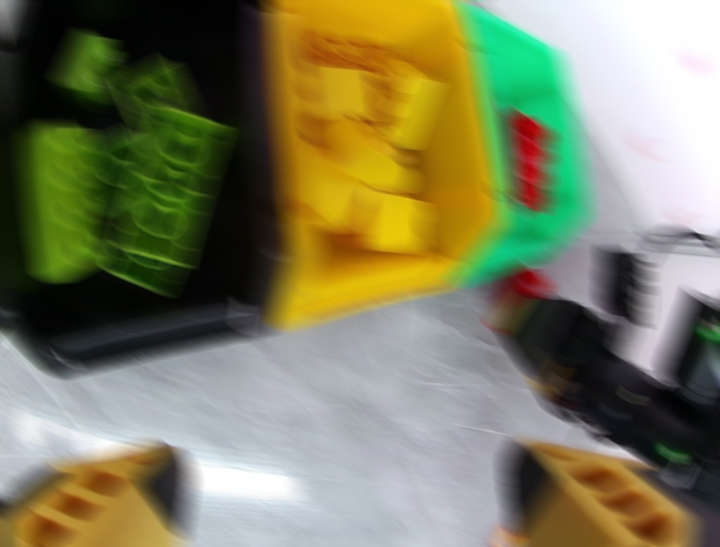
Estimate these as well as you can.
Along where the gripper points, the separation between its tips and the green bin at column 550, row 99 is 0.228 m.
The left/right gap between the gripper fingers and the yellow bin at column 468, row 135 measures 0.064 m to the right.
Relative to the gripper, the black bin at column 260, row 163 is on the left.
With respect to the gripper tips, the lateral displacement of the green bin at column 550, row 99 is 0.162 m to the right.
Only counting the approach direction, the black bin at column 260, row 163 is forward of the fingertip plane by 0.076 m.
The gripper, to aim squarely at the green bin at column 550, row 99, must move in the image up.
